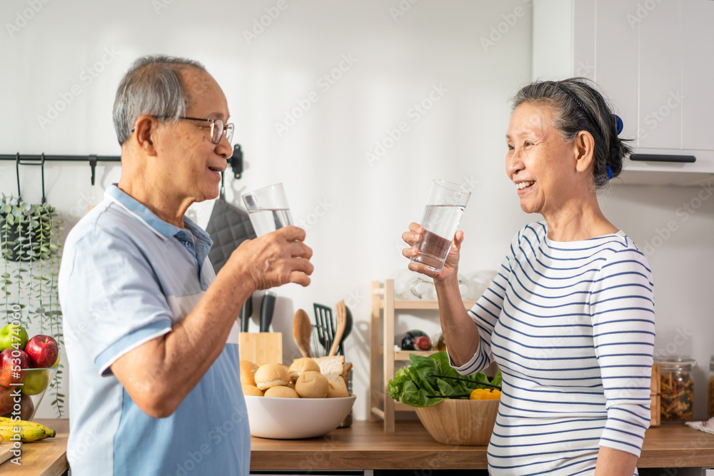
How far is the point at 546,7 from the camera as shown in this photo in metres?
2.04

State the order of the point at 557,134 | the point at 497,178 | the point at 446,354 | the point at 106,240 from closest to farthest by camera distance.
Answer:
the point at 106,240
the point at 557,134
the point at 446,354
the point at 497,178

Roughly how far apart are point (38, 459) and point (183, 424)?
60cm

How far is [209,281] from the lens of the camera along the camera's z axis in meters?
1.07

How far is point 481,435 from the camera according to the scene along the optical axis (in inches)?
63.5

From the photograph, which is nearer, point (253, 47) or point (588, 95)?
point (588, 95)

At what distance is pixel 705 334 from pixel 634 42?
1.13 m

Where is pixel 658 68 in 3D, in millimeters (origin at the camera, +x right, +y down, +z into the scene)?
(981, -553, 1882)

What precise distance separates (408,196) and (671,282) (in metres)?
1.06

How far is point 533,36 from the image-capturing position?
217 centimetres

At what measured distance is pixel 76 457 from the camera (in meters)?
0.87

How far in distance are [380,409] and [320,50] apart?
1292 millimetres

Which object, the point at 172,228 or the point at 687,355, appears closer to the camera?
the point at 172,228

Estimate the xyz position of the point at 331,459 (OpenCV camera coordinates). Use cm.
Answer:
(-7, 60, 157)

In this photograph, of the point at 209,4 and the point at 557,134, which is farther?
the point at 209,4

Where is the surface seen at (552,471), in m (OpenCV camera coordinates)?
(0.38, 0.45, 1.12)

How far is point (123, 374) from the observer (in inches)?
30.0

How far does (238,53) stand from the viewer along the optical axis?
2072 millimetres

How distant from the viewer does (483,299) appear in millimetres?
1376

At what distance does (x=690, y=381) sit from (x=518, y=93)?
4.61ft

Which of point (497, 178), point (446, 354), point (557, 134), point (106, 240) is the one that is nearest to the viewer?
point (106, 240)

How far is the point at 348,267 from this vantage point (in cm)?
209

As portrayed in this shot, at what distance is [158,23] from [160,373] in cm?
165
